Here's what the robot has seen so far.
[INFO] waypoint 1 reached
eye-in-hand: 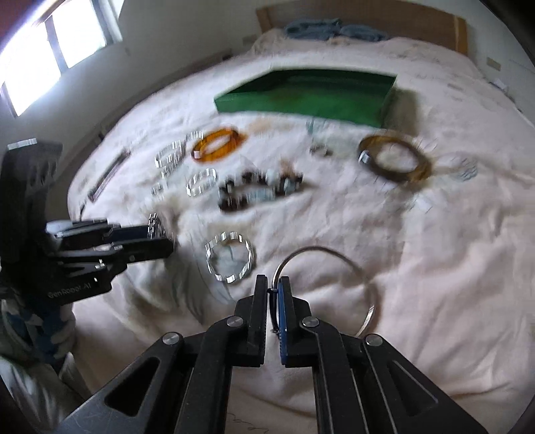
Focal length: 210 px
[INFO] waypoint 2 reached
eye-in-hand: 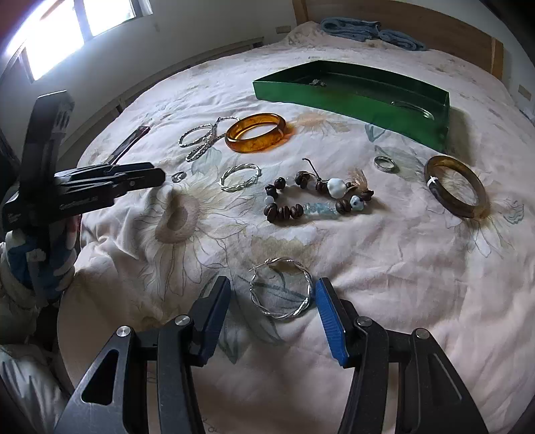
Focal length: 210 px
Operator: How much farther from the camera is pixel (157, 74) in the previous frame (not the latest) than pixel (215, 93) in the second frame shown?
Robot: 27.7 in
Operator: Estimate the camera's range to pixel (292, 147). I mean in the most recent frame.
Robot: approx. 7.7 in
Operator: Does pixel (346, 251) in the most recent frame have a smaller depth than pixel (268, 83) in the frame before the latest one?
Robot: yes
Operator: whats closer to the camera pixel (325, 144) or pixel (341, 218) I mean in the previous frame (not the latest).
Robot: pixel (341, 218)
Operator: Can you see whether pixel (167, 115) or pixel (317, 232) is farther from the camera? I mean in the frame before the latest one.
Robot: pixel (167, 115)
